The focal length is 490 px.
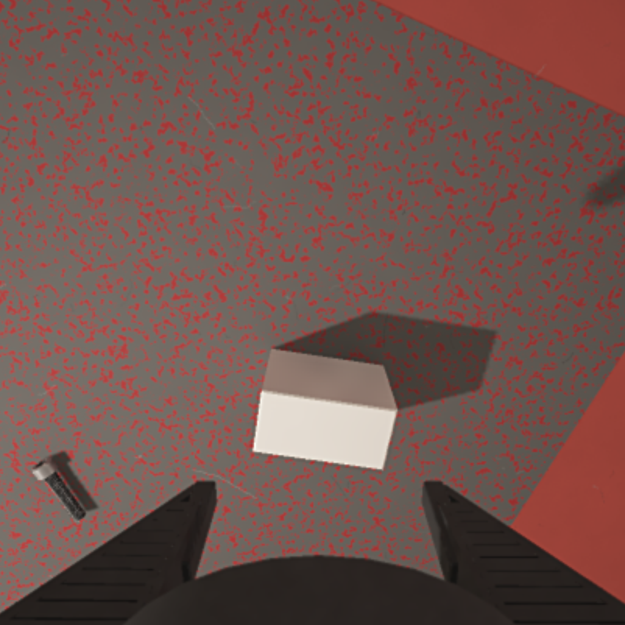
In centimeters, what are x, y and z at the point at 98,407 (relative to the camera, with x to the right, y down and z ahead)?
(-12.7, 5.7, 29.0)

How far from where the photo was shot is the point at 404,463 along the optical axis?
0.986ft

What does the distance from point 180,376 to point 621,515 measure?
11.46 inches

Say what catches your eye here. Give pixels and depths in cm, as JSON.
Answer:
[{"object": "box", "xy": [324, 410], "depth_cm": 23.0}, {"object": "bolt", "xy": [58, 487], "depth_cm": 29.8}]

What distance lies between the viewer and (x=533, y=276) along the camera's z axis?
263 millimetres

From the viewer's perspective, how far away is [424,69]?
233 mm

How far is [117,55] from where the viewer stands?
231mm

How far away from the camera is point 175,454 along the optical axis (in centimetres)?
30.0

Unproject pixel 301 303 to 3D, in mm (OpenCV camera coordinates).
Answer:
(-6, -5, 269)

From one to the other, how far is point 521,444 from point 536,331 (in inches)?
2.89

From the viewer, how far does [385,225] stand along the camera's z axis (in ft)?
0.838

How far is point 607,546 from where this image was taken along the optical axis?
320 mm

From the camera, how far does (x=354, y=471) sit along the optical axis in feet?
0.992
